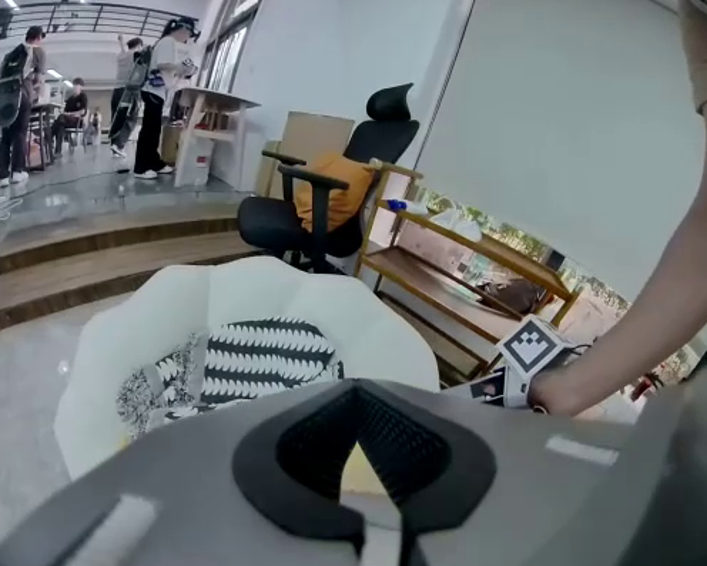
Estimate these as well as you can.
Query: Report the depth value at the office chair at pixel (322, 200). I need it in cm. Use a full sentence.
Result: The office chair at pixel (322, 200) is at a depth of 69.1cm.
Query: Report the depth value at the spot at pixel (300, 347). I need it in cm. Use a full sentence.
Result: The spot at pixel (300, 347) is at a depth of 47.5cm.
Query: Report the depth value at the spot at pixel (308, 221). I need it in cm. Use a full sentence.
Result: The spot at pixel (308, 221) is at a depth of 84.7cm.
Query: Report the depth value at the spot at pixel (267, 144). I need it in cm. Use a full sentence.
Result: The spot at pixel (267, 144) is at a depth of 152.1cm.
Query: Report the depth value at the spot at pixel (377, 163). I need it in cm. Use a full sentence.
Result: The spot at pixel (377, 163) is at a depth of 59.7cm.
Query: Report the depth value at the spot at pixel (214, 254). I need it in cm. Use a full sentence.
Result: The spot at pixel (214, 254) is at a depth of 112.1cm.
